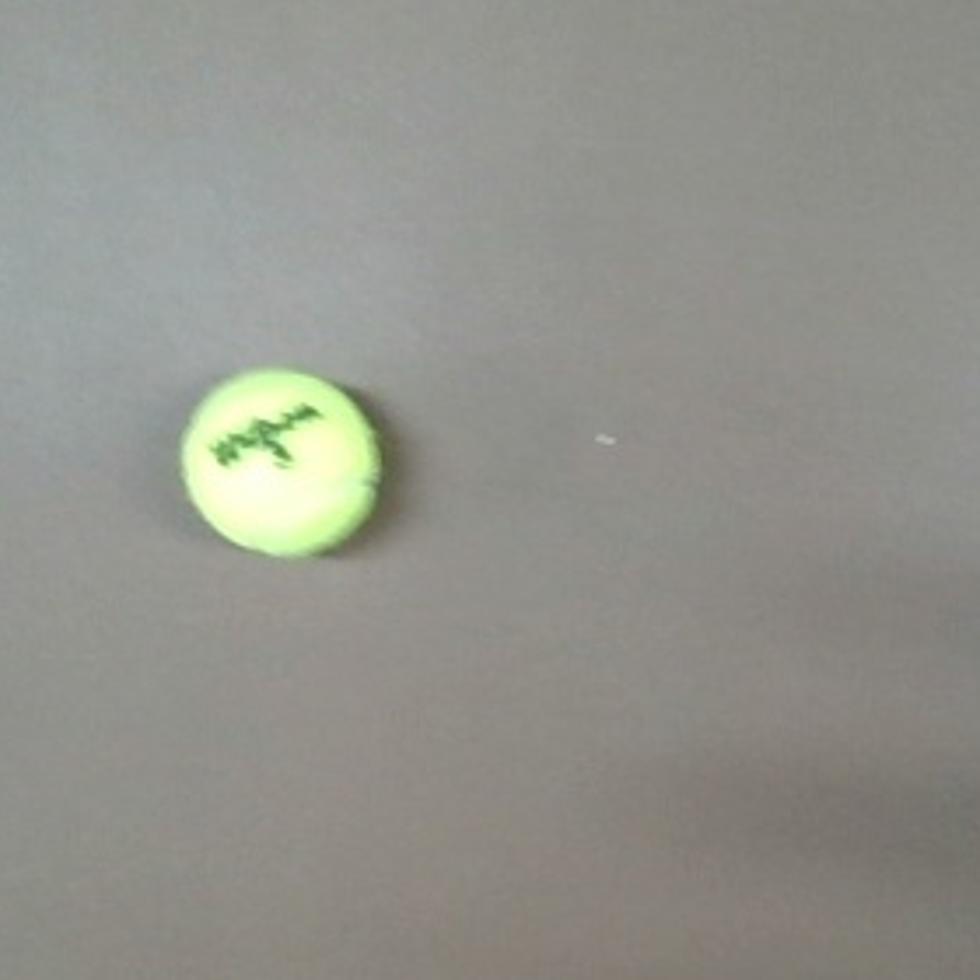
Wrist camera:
### Before I do anything, I need to know how wide the ball is. Answer in inches. Reply in plain English.
About 2.8 in, judging by the image.

### How far off is the ball from whoever took this picture (inches)? Reply in plain English.
Maybe 18.9 in.

